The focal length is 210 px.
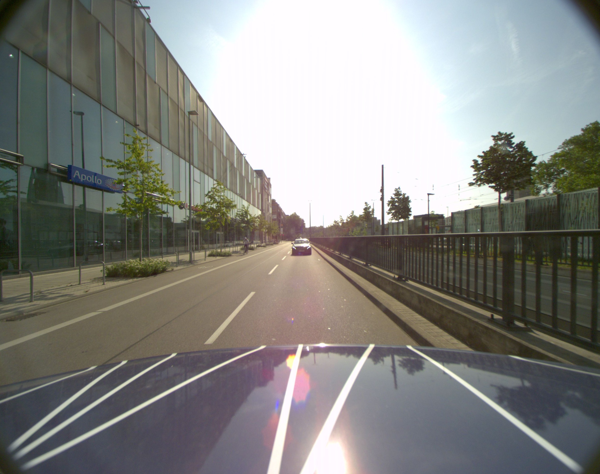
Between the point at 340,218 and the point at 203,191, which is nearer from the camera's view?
the point at 203,191

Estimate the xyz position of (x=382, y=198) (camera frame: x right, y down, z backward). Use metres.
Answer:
(9.60, -4.81, -24.74)

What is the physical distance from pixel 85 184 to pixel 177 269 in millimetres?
6029

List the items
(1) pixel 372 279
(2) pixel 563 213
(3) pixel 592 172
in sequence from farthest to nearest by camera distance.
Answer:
(3) pixel 592 172
(2) pixel 563 213
(1) pixel 372 279

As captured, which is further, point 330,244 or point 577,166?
point 577,166

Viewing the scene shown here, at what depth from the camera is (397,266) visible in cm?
480

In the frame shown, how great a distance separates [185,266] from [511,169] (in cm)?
1769

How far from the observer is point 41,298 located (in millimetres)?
6444

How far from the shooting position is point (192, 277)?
990 cm

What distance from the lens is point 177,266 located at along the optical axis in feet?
43.9

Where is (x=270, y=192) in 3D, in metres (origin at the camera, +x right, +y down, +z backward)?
(-10.53, -15.89, -71.07)

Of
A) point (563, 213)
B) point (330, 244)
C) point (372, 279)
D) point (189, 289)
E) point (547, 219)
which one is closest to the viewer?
point (372, 279)

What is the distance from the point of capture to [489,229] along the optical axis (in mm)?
11649

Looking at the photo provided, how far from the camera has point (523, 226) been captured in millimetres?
9841

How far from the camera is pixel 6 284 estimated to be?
7.86 metres

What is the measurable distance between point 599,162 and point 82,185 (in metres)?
53.5

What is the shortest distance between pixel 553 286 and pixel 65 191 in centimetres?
1961

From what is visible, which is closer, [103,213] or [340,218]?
[103,213]

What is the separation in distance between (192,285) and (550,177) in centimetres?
6551

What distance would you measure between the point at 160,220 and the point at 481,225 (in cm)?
2206

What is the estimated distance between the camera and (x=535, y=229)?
373 inches

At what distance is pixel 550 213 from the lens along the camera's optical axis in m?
8.87

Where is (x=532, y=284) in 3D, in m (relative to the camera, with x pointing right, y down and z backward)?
(7.66, 1.48, -6.96)
